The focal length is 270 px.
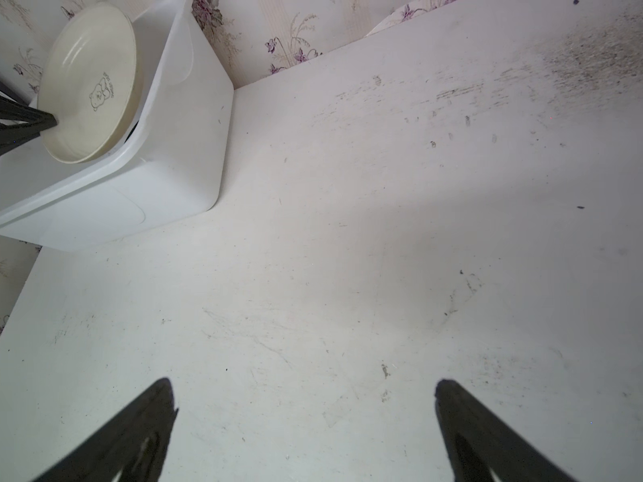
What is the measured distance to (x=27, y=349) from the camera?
433 mm

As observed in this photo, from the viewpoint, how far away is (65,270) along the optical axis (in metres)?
0.48

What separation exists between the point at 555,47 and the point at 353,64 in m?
0.23

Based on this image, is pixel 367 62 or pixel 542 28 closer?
pixel 542 28

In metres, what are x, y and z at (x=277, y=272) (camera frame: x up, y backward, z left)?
(-0.034, -0.311, 0.051)

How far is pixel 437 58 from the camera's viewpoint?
347mm

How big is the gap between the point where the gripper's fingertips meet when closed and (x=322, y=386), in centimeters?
17.1

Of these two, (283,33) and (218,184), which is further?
(283,33)

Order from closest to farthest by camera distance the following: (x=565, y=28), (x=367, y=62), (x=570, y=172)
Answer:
(x=570, y=172) → (x=565, y=28) → (x=367, y=62)

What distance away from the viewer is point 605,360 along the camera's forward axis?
0.20 meters

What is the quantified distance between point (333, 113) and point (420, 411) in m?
0.34

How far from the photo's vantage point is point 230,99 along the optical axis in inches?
18.09

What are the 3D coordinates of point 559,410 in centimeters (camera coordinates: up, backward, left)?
(-10.5, -19.4, -15.6)

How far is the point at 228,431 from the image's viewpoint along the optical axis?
0.26m

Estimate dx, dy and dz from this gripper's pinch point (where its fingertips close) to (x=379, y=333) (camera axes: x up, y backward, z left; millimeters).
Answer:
(-27, -155, -59)

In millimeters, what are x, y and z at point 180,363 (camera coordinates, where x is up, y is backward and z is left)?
(-136, -309, 169)

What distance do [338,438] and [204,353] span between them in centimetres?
17.0

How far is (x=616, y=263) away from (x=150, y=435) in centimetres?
29.9

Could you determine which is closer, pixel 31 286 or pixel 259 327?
pixel 259 327

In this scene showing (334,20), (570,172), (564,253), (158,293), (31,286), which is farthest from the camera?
(31,286)

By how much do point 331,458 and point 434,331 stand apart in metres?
0.13

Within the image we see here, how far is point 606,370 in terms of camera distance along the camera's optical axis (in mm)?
194

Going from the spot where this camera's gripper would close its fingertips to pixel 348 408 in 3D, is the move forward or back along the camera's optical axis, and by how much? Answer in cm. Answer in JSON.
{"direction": "forward", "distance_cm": 14.1}

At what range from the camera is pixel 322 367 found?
25.6 centimetres

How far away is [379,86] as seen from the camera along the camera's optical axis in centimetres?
36.5

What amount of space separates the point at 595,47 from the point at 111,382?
25.33 inches

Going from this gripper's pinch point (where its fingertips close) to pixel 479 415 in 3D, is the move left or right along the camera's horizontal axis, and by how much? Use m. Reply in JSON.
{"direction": "right", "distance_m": 0.051}
